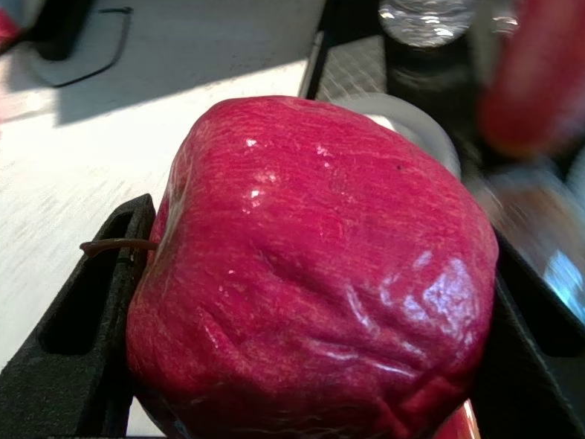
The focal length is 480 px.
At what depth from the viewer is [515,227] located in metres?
0.275

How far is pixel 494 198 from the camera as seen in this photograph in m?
0.284

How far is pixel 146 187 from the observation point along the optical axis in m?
0.338

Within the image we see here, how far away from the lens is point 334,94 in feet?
1.176

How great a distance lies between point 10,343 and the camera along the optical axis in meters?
0.295

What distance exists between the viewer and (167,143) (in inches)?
13.85
